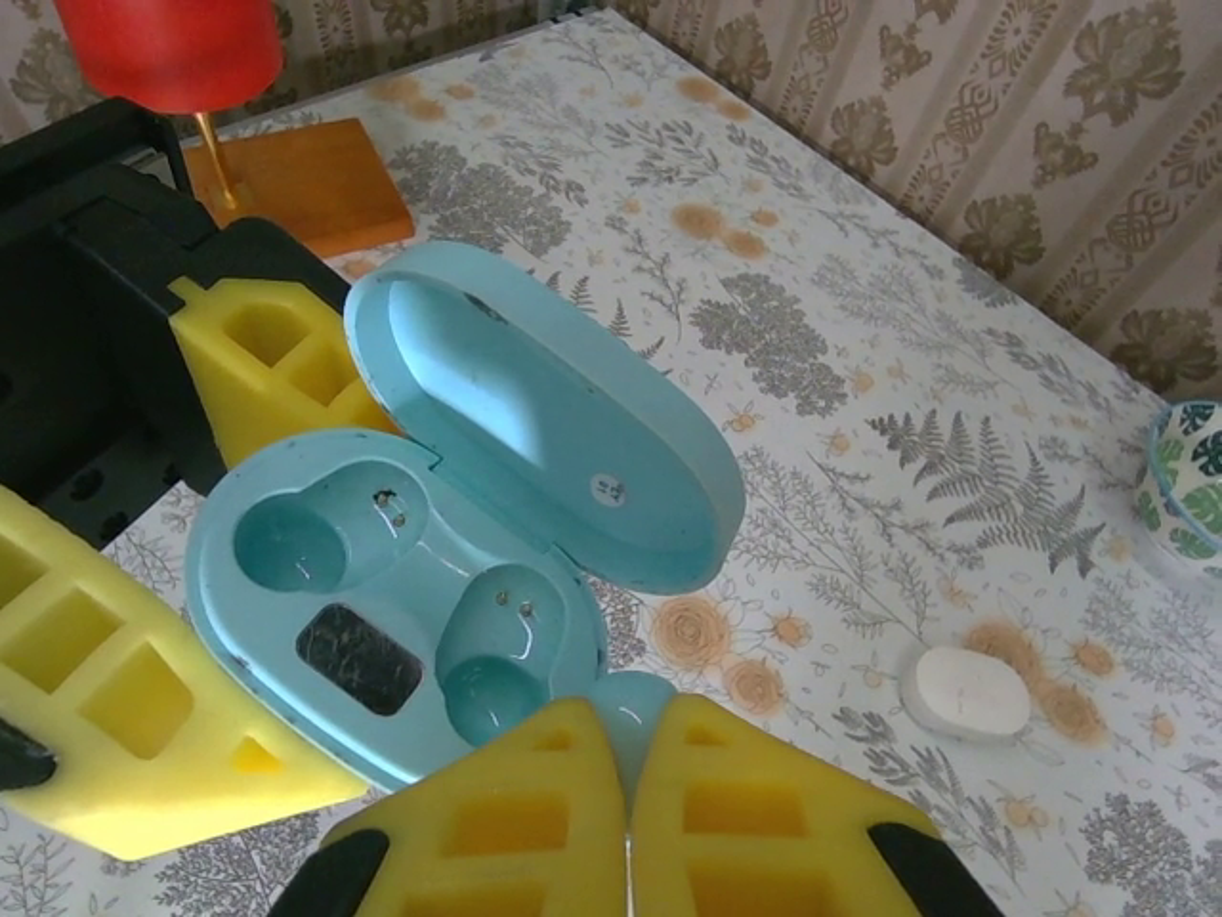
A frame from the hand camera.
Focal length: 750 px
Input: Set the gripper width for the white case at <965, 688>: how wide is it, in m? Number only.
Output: 0.043
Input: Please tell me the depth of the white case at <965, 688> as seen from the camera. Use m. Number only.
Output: 0.365
